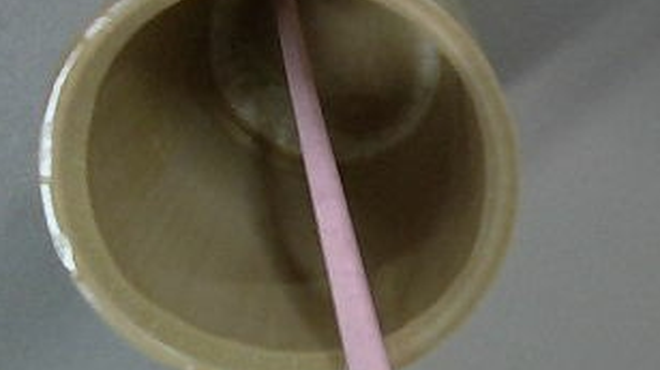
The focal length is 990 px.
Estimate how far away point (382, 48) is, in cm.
27.3
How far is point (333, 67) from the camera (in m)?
0.276
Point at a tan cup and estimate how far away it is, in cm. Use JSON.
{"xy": [166, 172], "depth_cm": 22.2}
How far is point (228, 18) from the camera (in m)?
0.274
